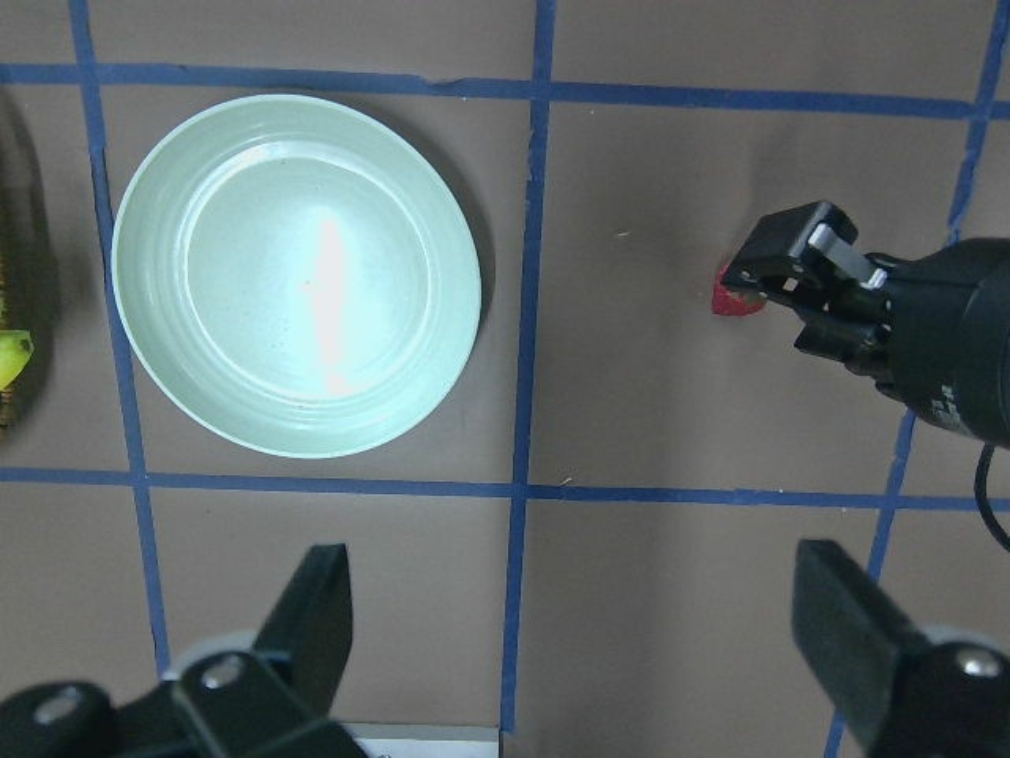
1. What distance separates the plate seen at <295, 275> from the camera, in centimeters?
It's 41.9 centimeters away.
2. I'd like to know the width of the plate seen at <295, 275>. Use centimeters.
Approximately 19.8 centimeters.
